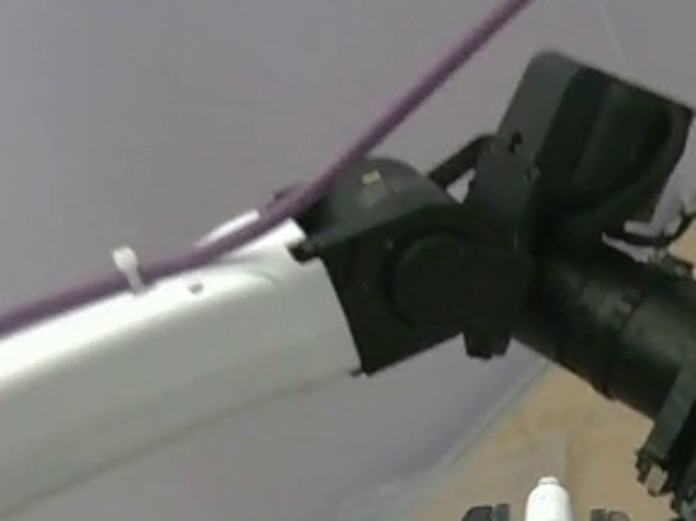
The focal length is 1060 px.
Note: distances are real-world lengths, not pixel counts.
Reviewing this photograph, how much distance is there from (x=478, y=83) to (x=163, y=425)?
564mm

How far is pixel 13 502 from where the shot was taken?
0.373 metres

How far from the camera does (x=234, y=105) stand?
2.558 ft

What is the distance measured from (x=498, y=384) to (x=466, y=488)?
0.140 meters

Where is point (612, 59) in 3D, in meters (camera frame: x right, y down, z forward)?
(0.238, -0.182, 0.941)

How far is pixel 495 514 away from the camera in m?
0.135

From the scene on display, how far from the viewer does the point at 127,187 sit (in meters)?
0.753

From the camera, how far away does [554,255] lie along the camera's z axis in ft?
1.353

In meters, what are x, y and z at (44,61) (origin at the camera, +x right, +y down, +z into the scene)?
(-0.182, -0.121, 0.716)

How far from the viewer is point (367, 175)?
41.5cm

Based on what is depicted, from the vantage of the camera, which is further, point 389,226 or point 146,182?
point 146,182

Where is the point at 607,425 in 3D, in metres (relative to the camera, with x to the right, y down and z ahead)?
(0.200, 0.127, 0.791)

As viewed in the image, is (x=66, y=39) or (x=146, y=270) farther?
(x=66, y=39)

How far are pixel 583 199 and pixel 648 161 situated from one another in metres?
0.030

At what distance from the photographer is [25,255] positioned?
73.0 cm

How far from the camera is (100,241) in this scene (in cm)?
75.1

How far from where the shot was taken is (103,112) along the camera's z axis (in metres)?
0.738

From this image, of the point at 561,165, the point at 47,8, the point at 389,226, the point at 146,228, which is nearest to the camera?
the point at 389,226

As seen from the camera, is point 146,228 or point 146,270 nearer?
point 146,270

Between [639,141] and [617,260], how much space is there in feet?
0.156

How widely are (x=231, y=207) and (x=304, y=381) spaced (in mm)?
418

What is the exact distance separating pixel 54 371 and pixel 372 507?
0.534 meters

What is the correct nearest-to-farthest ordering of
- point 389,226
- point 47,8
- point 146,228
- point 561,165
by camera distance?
point 389,226
point 561,165
point 47,8
point 146,228
